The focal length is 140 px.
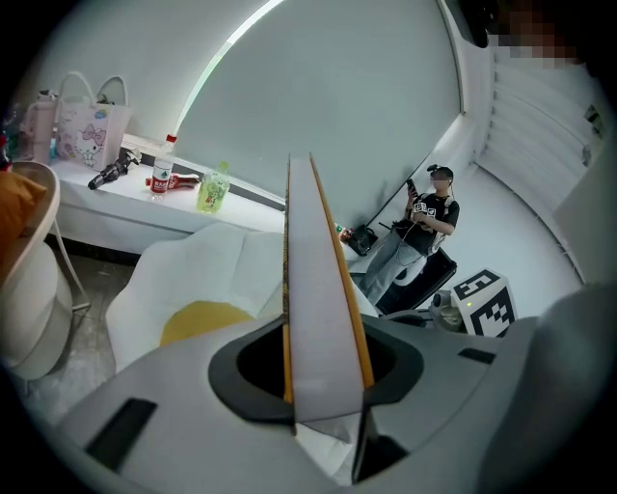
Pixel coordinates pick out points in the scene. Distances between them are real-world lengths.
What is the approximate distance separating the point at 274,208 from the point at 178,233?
577 mm

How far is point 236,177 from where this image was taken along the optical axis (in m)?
0.595

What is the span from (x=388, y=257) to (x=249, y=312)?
1146mm

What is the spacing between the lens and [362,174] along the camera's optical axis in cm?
95.5

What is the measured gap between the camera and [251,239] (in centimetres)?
52.8

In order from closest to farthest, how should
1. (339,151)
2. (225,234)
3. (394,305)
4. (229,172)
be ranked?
(225,234), (229,172), (339,151), (394,305)

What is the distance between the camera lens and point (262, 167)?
0.624 m

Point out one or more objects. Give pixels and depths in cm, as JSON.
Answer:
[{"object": "person", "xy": [424, 233], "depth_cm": 95.7}]

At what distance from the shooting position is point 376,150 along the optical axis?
0.852 metres

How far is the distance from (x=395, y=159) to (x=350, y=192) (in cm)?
50.6

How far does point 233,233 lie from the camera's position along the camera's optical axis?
1.645 feet

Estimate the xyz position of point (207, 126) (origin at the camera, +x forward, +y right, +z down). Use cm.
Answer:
(39.3, -38.3, -45.0)

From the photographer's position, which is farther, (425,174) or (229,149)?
(425,174)

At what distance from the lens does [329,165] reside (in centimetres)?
78.7

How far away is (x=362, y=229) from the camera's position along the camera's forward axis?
1.428 metres

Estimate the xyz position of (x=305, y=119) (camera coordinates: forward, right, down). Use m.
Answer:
(0.541, -0.018, -0.576)

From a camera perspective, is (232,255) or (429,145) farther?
(429,145)

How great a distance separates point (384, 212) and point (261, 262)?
4.717ft
